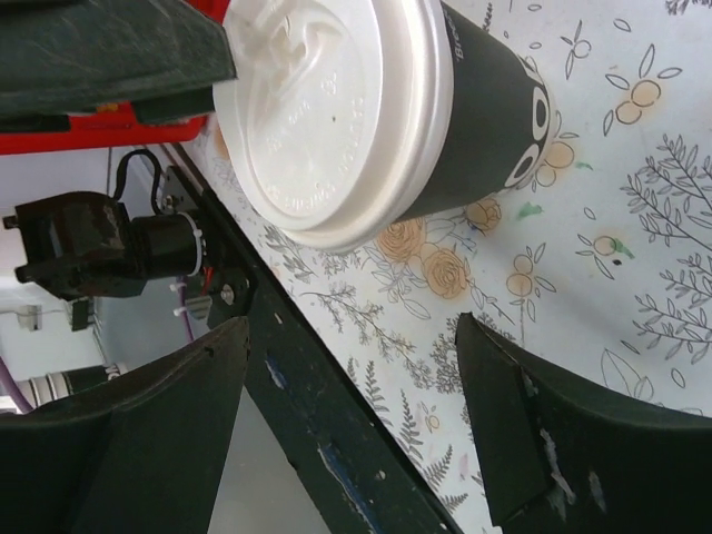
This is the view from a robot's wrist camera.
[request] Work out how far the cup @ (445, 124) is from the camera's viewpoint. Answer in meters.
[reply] 0.113
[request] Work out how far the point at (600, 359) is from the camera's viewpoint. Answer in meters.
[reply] 0.186
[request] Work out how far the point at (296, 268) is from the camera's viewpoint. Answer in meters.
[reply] 0.337
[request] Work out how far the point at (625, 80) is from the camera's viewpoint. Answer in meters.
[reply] 0.165
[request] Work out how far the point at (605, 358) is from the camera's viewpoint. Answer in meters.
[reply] 0.184
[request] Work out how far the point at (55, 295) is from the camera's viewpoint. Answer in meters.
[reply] 0.351
